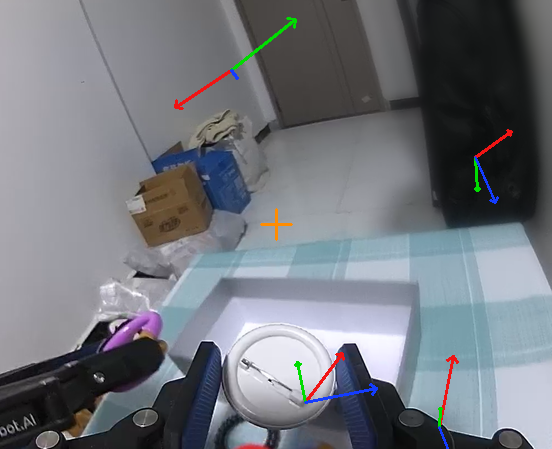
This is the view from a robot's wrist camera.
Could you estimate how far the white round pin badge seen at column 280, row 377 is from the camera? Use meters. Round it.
0.1 meters.
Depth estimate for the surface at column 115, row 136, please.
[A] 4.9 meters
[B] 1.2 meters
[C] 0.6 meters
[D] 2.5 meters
[B] 1.2 meters
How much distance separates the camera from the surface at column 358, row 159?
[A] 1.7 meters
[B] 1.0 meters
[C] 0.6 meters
[A] 1.7 meters
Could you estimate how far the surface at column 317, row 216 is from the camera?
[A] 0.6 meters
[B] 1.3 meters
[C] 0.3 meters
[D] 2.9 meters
[B] 1.3 meters
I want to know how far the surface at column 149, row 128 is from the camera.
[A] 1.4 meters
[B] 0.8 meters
[A] 1.4 meters
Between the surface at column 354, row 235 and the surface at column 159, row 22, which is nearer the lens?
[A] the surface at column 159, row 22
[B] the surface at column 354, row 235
[B] the surface at column 354, row 235
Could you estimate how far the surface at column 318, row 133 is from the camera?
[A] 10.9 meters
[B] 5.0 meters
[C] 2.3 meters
[C] 2.3 meters
